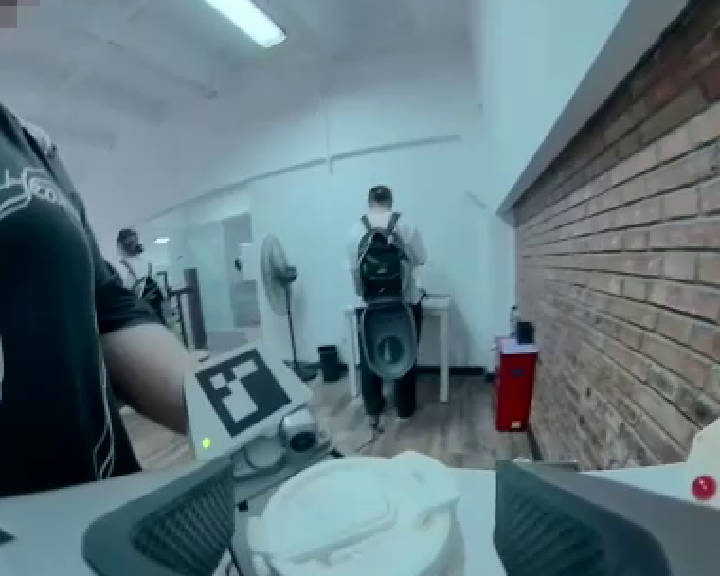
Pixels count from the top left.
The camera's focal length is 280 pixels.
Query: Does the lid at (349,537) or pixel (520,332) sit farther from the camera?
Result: Pixel (520,332)
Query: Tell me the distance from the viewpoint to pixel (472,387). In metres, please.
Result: 2.152 metres
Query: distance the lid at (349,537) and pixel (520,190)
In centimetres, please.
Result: 174.6 centimetres
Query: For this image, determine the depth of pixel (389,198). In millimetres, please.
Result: 1862 millimetres
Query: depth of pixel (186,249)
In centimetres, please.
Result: 343.4 centimetres
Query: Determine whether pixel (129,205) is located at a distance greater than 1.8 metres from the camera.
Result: Yes
